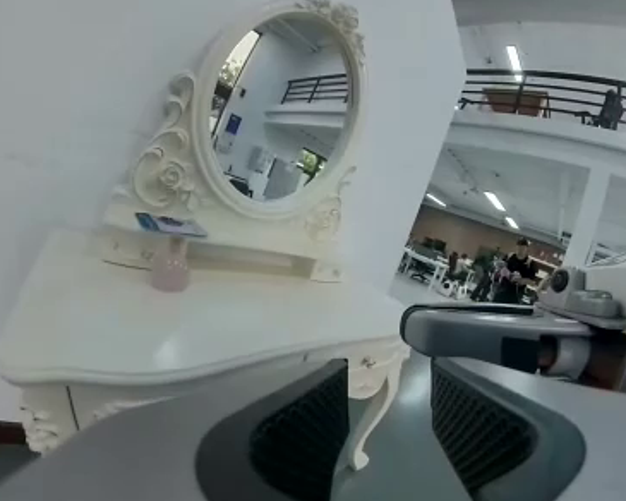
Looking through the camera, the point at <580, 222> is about 1594 millimetres away.
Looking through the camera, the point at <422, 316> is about 126 millimetres away.
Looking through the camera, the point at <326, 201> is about 894 millimetres away.
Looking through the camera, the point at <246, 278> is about 696 millimetres away.
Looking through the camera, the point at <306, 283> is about 806 millimetres away.
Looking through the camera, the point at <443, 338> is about 117 millimetres away.
